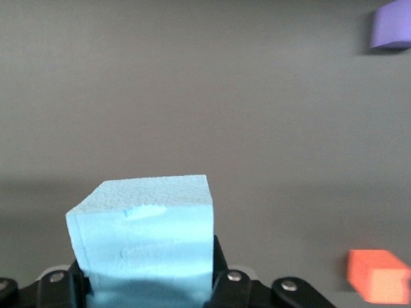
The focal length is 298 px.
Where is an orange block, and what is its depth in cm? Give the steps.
Pixel: (379, 276)
Endpoints: (379, 249), (379, 303)
Size in pixels = 303 - 249 = 54 px
Physical size ≈ 8.7 cm
Depth = focal length * physical size / size in pixels = 298 * 8.7 / 54 = 48.0 cm
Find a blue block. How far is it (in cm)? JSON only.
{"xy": [144, 233], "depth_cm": 11.6}
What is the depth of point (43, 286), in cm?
11.1
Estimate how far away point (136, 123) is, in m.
0.523
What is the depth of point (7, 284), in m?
0.112
